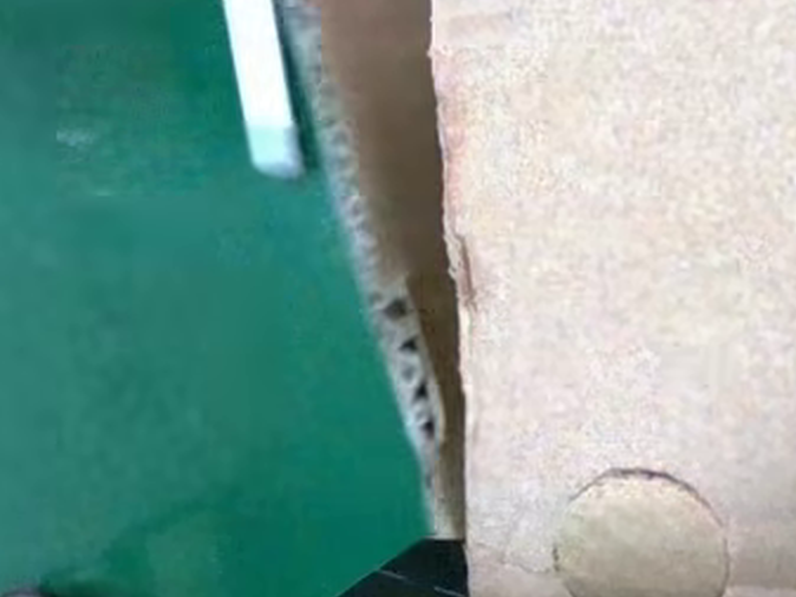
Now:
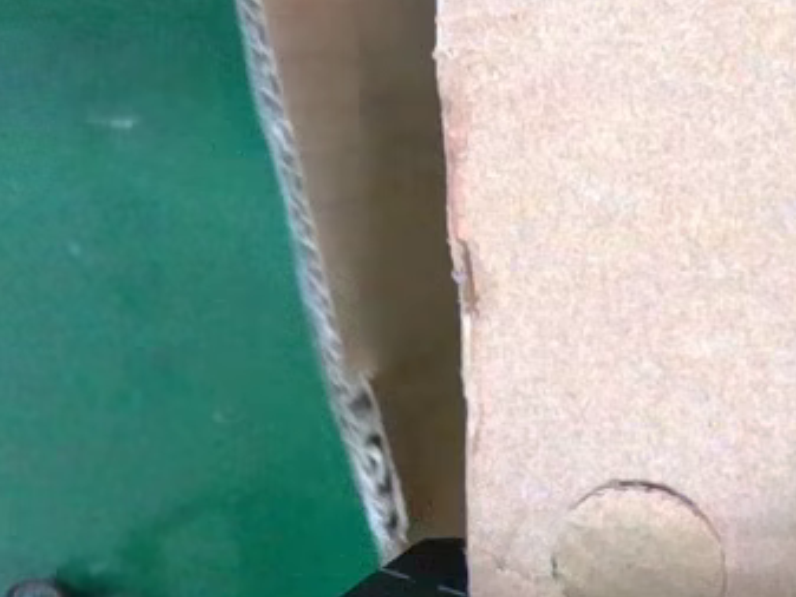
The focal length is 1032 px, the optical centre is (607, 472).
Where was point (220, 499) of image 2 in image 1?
[201, 499]
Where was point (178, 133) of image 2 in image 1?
[140, 138]
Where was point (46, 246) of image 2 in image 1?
[14, 257]
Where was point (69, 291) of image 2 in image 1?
[40, 300]
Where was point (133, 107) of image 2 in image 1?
[96, 114]
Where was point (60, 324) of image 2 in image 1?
[32, 334]
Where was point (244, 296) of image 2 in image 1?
[214, 296]
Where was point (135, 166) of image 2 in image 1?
[99, 173]
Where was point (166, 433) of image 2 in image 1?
[143, 436]
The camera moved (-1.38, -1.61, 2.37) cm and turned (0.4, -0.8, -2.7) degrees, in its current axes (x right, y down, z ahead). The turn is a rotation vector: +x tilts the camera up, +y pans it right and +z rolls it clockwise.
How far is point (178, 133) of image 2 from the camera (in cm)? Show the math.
In image 1: (140, 138)
Lens distortion: small
Without the rotation = (140, 138) rotated by (-0.4, 0.8, 2.7) degrees = (174, 127)
Shift in y = 127 - 133 = -6 px, too small to triangulate
Estimated depth ≈ 119.9 cm
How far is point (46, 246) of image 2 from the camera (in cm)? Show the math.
In image 1: (14, 257)
Lens distortion: small
Without the rotation = (14, 257) rotated by (-0.4, 0.8, 2.7) degrees = (44, 239)
Shift in y = 239 - 246 = -7 px, too small to triangulate
Estimated depth ≈ 138.6 cm
